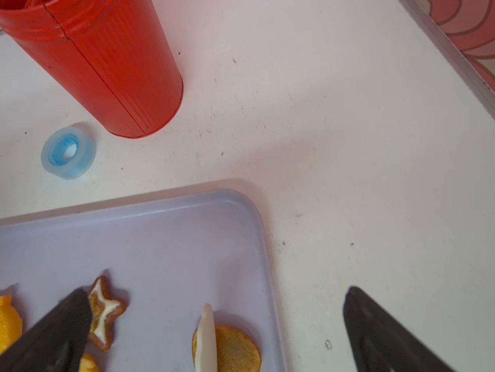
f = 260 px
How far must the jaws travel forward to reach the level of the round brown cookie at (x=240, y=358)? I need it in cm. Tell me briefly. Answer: Something like 4.9cm.
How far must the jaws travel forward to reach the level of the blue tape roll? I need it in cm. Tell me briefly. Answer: Something like 20.2cm.
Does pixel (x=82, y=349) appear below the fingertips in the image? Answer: Yes.
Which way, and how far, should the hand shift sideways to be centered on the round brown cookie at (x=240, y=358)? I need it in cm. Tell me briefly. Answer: Best guess: 1.4cm right.
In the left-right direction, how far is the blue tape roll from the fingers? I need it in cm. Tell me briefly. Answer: I'd say 17.4cm left.
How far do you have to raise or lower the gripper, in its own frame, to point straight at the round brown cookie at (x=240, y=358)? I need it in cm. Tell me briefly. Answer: You need 12.6cm down.
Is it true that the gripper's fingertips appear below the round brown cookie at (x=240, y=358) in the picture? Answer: No.
